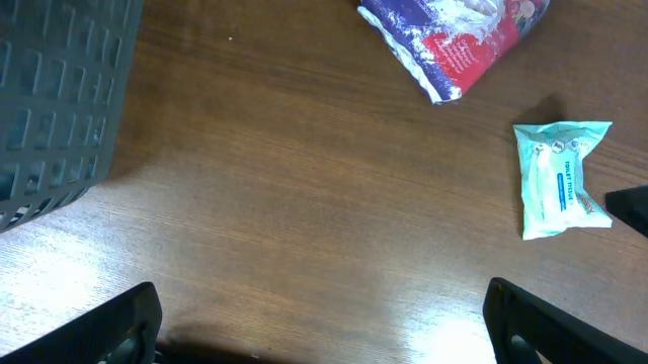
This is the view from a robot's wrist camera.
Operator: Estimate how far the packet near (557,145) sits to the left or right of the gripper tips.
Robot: 23.5 centimeters to the right
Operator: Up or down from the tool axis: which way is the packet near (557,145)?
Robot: down
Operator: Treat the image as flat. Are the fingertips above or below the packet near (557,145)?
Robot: below
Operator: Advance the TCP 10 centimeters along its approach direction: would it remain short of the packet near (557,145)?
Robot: yes
